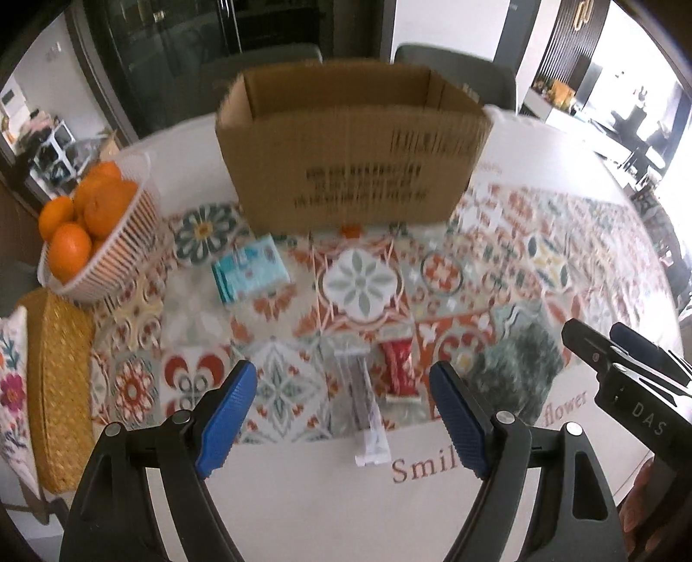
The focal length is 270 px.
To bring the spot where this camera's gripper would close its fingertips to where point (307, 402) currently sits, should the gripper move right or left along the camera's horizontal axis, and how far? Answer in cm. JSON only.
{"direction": "left", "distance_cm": 3.3}

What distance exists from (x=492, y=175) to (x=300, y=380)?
41.3 cm

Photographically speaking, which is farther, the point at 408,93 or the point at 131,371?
the point at 408,93

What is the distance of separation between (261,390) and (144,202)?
0.916ft

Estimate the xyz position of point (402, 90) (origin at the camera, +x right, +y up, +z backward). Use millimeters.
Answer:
(75, 255, -255)

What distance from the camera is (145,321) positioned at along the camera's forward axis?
0.842 ft

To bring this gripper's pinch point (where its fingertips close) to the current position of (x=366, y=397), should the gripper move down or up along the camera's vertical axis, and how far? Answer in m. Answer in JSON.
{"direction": "down", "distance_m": 0.056}

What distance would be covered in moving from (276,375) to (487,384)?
0.652ft

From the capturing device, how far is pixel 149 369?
23.5 cm

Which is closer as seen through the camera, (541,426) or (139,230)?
(541,426)

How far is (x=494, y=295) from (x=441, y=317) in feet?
0.253

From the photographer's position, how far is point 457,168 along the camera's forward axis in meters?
0.215

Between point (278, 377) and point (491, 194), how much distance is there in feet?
1.244

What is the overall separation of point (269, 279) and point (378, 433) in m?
0.175

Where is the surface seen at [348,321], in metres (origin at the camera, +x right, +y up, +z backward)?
(0.006, -0.027, -0.261)

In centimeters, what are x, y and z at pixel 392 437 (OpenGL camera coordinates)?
(4.6, -13.3, -21.8)

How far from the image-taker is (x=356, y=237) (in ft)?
0.977

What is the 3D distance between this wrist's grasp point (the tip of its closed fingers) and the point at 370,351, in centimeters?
12.3

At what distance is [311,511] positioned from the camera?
0.188 metres

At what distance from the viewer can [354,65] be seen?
0.727 ft

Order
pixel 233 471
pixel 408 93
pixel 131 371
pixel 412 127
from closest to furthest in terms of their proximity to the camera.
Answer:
1. pixel 412 127
2. pixel 233 471
3. pixel 131 371
4. pixel 408 93

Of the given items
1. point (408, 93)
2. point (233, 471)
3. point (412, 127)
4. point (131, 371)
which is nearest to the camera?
point (412, 127)

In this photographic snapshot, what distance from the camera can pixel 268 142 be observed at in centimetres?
17.4

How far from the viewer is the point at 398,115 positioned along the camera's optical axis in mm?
163

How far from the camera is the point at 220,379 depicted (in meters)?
0.236

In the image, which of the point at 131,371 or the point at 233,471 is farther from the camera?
the point at 131,371

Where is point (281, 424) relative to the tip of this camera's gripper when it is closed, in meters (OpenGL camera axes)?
(-0.057, -0.087, -0.092)
